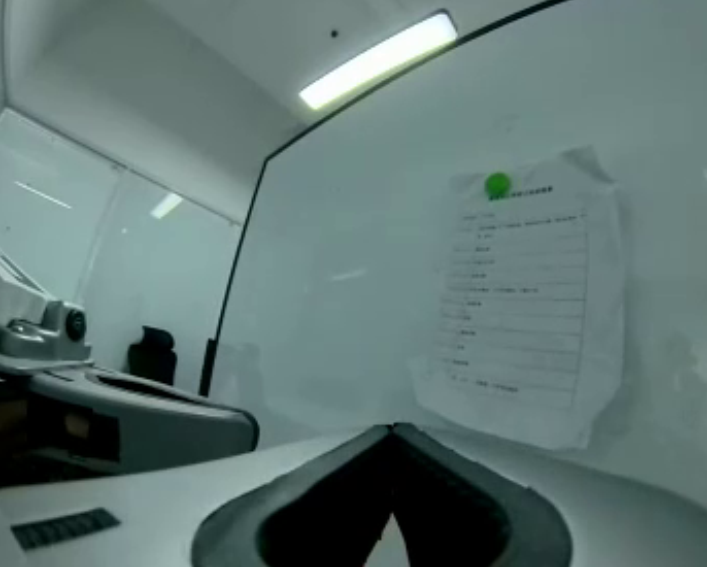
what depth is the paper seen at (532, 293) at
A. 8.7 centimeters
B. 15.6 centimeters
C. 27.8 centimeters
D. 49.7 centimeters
C. 27.8 centimeters
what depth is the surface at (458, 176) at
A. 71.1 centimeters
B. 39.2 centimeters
B. 39.2 centimeters
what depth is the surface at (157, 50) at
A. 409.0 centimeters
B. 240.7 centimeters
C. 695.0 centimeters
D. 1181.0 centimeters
B. 240.7 centimeters
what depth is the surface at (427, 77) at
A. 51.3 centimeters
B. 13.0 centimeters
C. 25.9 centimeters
A. 51.3 centimeters
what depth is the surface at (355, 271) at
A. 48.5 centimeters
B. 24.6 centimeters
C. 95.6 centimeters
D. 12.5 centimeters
A. 48.5 centimeters
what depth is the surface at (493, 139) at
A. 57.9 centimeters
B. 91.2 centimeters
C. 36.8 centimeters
C. 36.8 centimeters
